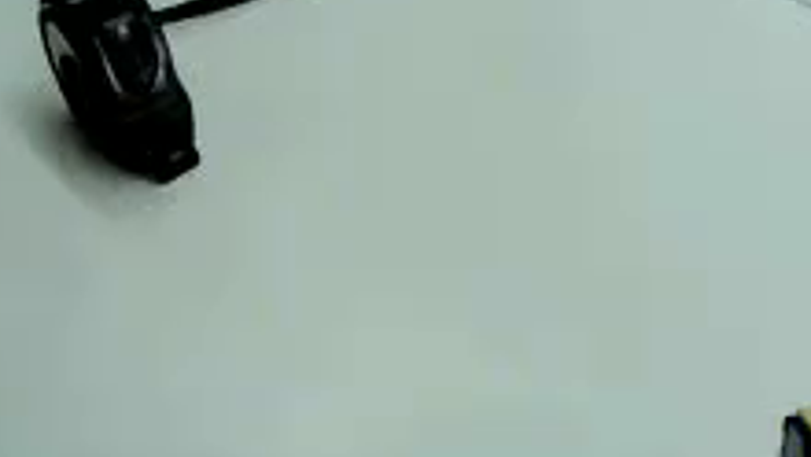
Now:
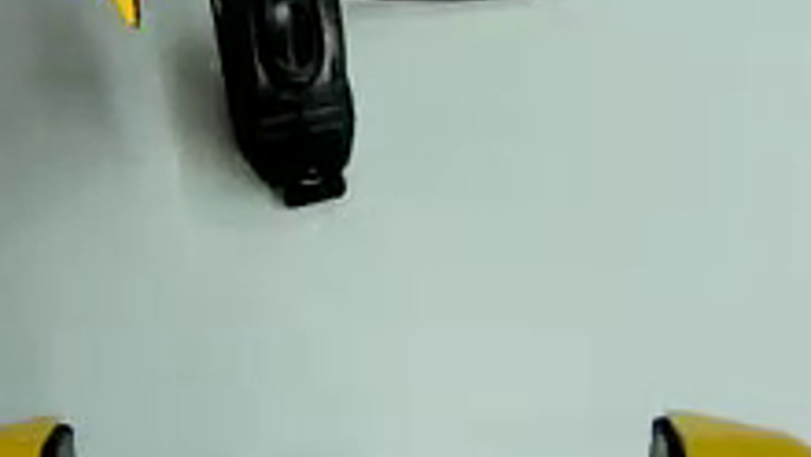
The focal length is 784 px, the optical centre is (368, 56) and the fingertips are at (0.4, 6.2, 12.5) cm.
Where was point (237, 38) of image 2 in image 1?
[85, 61]
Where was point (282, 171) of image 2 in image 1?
[144, 156]
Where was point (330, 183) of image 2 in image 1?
[188, 155]
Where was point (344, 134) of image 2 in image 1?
[185, 118]
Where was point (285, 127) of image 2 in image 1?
[141, 120]
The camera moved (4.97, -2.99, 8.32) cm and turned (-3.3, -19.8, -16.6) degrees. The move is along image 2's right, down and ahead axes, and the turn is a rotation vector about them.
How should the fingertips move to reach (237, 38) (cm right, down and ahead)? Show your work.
Same point in image 1: (85, 61)
Lens distortion: too large to triangulate
Estimated depth ≈ 28.6 cm
Right of the camera = (x - centre x) × depth / focal length = (237 - 368) × 28.6 / 784 = -4.8 cm
Down from the camera = (y - centre y) × depth / focal length = (38 - 56) × 28.6 / 784 = -0.7 cm
From the fingertips = (right, down, depth) - fingertips = (-4.8, -0.7, 28.6) - (0.4, 6.2, 12.5) = (-5.2, -6.9, 16.1) cm
Between the fingers? no
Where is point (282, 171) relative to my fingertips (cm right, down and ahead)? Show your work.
Same point in image 1: (144, 156)
Lens distortion: small
Without the rotation = (144, 156) rotated by (3.3, 19.8, 16.6) degrees = (406, 81)
Shift in x = 406 - 282 = 124 px
Pixels from centre = 406 - 368 = 38 px
Depth = (focal length × move right - pixels from centre × move ahead) / shift = (784 × 4.97 - 38 × 8.32) / 124 = (3896.48 - 316.16) / 124 = 3580.32 / 124 = 28.9 cm
Right of the camera = (x - centre x) × depth / focal length = (282 - 368) × 28.9 / 784 = -3.2 cm
Down from the camera = (y - centre y) × depth / focal length = (171 - 56) × 28.9 / 784 = 4.2 cm
From the fingertips = (right, down, depth) - fingertips = (-3.2, 4.2, 28.9) - (0.4, 6.2, 12.5) = (-3.6, -2.0, 16.4) cm
Between the fingers? no
